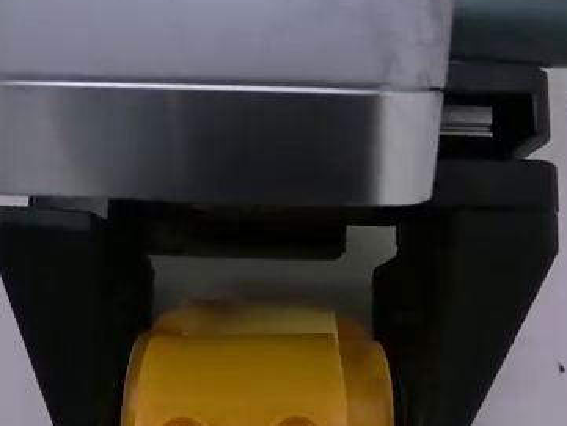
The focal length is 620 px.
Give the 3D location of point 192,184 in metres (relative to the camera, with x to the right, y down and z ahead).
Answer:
(-0.009, -0.003, 0.061)

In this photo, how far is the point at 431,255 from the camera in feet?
0.38

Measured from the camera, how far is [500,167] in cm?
10.8

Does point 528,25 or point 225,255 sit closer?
point 528,25

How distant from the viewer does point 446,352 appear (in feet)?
0.37

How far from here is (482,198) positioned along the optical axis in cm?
10.7

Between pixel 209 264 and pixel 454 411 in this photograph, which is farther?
pixel 209 264

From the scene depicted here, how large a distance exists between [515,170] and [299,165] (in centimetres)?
6.0

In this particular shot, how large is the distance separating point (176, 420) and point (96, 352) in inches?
1.05

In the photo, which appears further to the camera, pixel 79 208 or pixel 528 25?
pixel 79 208

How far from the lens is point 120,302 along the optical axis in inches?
4.52

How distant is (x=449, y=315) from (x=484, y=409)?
2.39 inches

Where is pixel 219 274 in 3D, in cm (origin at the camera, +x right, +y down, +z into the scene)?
(-1.9, 1.8, 17.7)

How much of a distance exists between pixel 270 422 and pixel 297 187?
0.04m

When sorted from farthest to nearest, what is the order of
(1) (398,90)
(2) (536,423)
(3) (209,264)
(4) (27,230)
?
(3) (209,264)
(2) (536,423)
(4) (27,230)
(1) (398,90)

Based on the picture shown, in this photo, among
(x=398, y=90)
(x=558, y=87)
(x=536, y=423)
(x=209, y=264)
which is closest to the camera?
(x=398, y=90)

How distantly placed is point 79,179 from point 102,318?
5.3cm

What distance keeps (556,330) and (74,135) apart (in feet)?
0.50

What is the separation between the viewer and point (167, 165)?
0.199ft

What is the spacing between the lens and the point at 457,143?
0.12 metres

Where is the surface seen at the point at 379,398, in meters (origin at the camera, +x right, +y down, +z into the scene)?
(0.017, 0.034, 0.111)

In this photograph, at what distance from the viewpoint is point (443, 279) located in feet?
0.36

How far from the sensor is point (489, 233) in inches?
4.26
